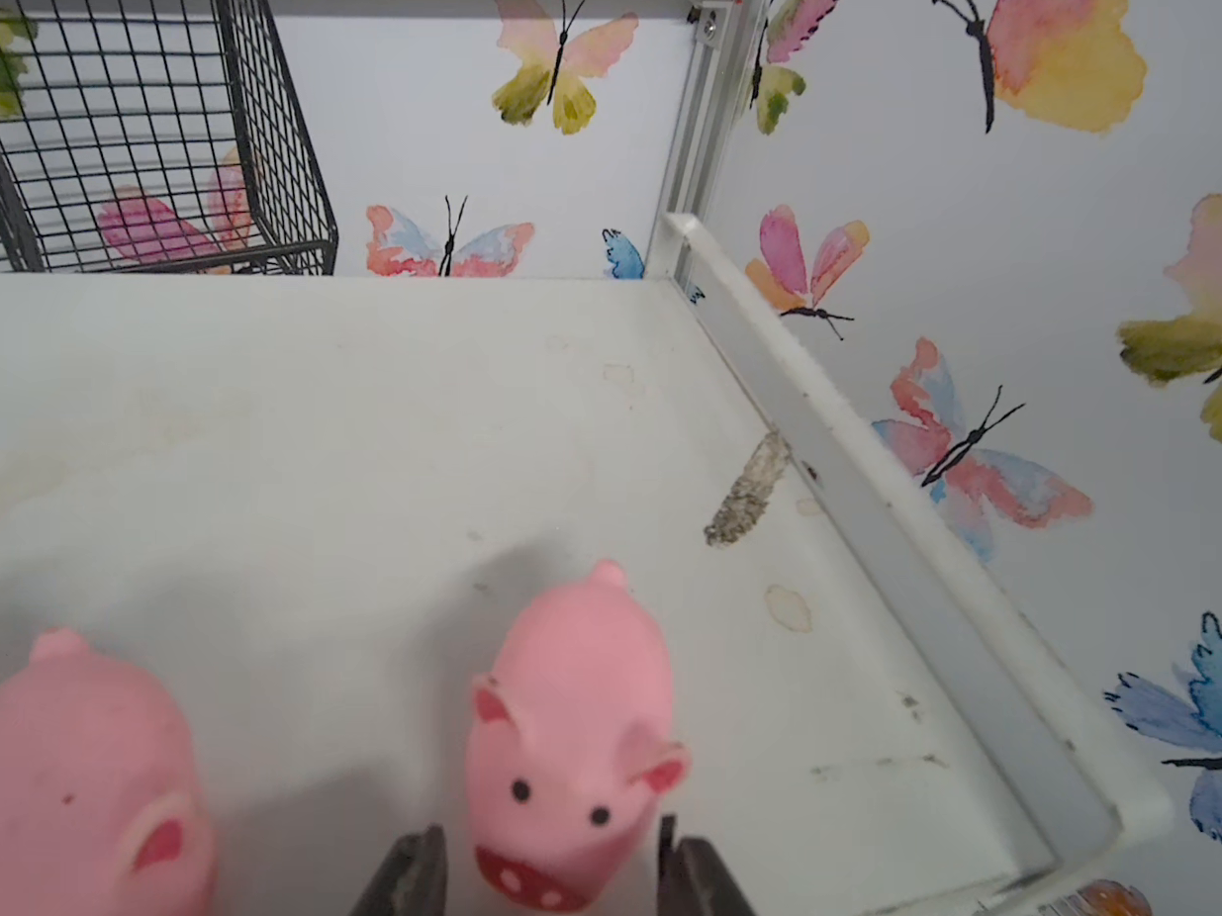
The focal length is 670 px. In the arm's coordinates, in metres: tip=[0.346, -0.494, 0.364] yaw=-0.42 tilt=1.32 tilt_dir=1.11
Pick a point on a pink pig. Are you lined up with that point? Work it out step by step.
Pink pig: pixel (56, 904)
Going straight down, the gripper lands at: (545, 862)
Offset right in the picture ≈ -0.056 m
Offset up in the picture ≈ -0.012 m
Picture right, in the arm's axes = (cos(yaw), sin(yaw)) = (cos(-0.42), sin(-0.42)) = (0.913, -0.408)
Picture up, in the arm's axes = (-sin(yaw), cos(yaw)) = (0.408, 0.913)
Move = offset right × picture right + offset up × picture up = -0.056 × (0.913, -0.408) + (-0.012) × (0.408, 0.913) = (-0.056, 0.012) m
Target = tip + move = (0.346, -0.494) + (-0.056, 0.012) = (0.290, -0.482) m
Distance to move = √((-0.056)² + 0.012²) = 0.057 m
Lined up (within 0.02 m)? 0.057 ≥ 0.02, so no
